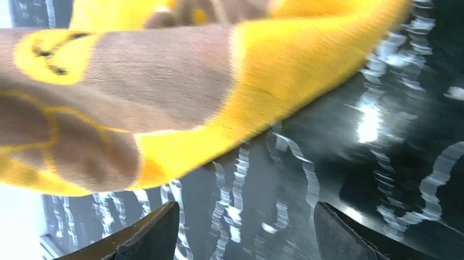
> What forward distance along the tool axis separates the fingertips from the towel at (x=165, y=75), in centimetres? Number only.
4.6
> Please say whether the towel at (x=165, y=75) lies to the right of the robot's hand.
no
